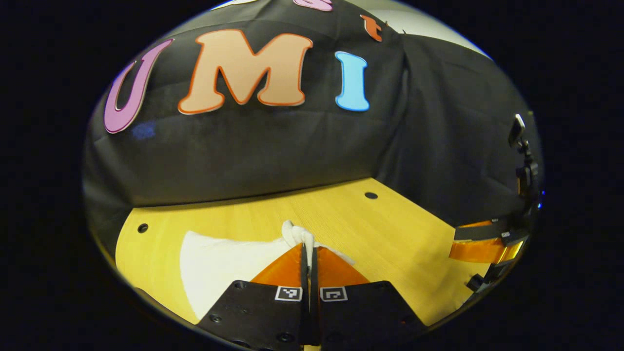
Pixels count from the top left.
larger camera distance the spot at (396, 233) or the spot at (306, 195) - the spot at (306, 195)
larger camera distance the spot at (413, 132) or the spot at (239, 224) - the spot at (413, 132)
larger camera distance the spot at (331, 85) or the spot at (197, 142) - the spot at (331, 85)
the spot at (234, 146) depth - 36.3 centimetres
